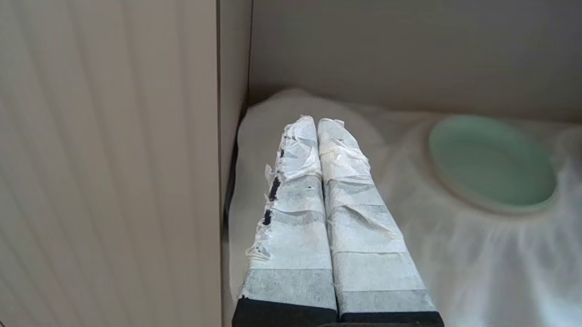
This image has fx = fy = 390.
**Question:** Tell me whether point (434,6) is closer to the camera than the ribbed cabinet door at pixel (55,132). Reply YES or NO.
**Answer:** NO.

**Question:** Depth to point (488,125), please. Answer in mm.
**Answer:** 684 mm.

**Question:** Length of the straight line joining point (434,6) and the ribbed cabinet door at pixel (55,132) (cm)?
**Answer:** 61.2 cm.

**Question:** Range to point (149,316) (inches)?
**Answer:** 26.4 in.

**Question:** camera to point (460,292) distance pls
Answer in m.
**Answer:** 0.595 m.

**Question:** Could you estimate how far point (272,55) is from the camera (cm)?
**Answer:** 74.6 cm.

